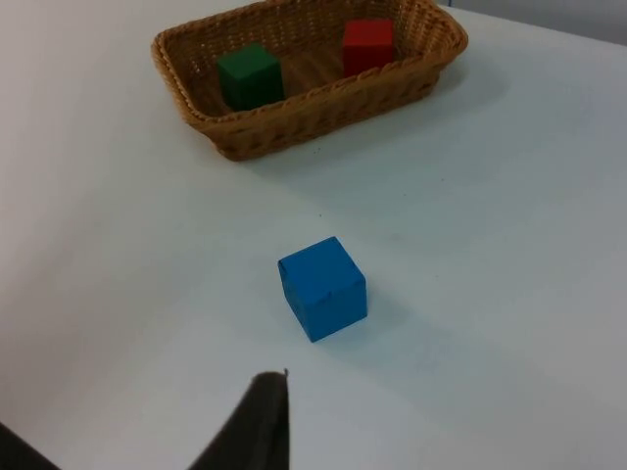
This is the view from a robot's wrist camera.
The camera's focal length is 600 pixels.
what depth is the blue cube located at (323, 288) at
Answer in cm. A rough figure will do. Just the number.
42
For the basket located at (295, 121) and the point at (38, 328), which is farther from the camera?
basket located at (295, 121)
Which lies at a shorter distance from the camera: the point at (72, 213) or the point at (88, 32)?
point at (72, 213)
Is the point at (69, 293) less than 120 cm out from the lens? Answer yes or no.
Yes
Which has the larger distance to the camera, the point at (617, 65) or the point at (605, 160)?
point at (617, 65)
